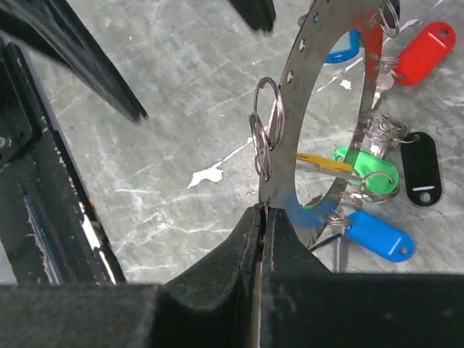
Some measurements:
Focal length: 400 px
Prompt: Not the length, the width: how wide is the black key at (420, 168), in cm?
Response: 2.2 centimetres

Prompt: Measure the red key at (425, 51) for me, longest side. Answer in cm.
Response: 4.7 centimetres

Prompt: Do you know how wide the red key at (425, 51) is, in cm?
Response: 2.2 centimetres

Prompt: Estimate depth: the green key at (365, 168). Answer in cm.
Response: 26.7 centimetres

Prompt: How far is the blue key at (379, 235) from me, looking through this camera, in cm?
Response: 25.6 centimetres

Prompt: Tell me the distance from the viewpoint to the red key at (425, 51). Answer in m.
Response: 0.247 metres

